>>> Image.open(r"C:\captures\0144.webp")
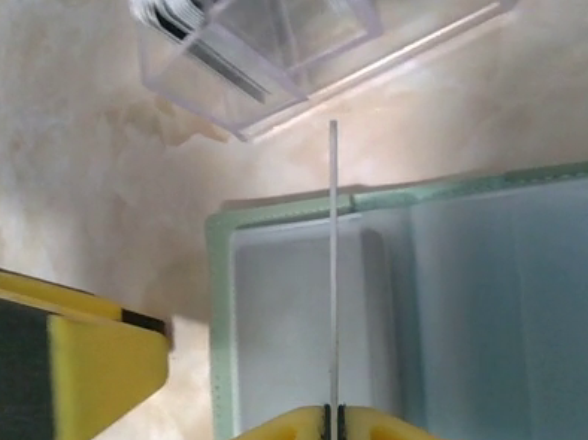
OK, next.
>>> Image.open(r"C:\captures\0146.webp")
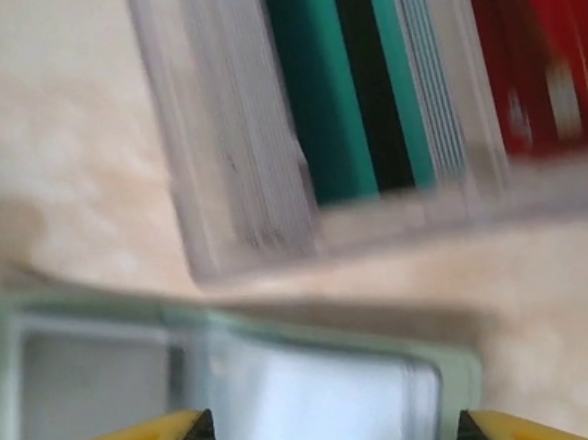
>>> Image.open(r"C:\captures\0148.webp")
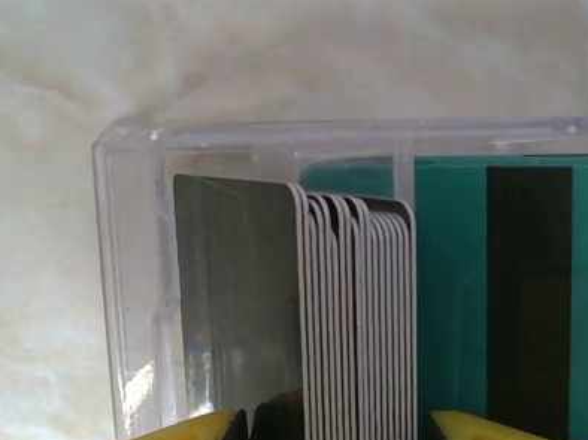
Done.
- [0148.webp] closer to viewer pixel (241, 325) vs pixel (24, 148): Pixel (241, 325).
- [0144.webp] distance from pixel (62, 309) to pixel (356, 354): 7.9 cm.
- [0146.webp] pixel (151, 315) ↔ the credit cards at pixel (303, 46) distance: 10.4 cm.
